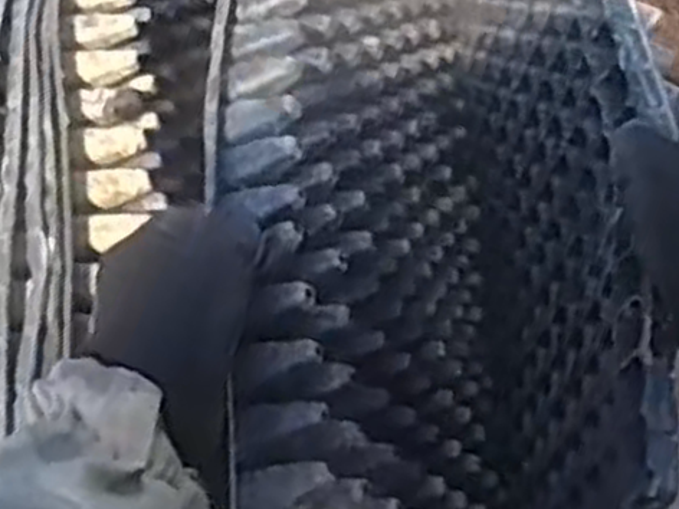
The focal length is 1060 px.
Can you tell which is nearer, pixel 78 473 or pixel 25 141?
pixel 78 473

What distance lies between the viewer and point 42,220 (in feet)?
1.667

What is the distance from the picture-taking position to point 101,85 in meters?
0.564

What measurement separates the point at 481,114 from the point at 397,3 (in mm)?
94

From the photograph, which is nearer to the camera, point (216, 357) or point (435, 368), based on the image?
point (216, 357)

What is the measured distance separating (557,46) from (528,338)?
164 millimetres

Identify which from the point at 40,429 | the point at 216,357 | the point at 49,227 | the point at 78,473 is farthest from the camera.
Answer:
the point at 49,227

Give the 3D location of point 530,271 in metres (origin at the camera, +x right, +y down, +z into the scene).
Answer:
(0.109, 0.010, 0.604)

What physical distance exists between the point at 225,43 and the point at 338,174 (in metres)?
0.086

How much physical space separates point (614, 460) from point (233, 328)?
15.8 centimetres

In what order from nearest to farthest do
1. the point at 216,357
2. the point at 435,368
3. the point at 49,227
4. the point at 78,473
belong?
the point at 78,473
the point at 216,357
the point at 49,227
the point at 435,368

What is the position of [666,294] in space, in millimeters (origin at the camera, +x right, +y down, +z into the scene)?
(127, 16, 403)

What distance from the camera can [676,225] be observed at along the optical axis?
406 mm

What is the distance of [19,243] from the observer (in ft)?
1.670

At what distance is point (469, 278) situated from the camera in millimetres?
676

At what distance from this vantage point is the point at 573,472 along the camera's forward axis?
47.3 centimetres

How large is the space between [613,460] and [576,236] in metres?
0.146

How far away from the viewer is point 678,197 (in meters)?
0.407

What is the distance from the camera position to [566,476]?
0.484 metres

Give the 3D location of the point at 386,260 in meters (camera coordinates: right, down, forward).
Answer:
(0.023, 0.003, 0.525)

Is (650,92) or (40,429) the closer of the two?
(40,429)

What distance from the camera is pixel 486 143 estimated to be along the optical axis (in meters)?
0.683

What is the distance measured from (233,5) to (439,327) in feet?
0.659
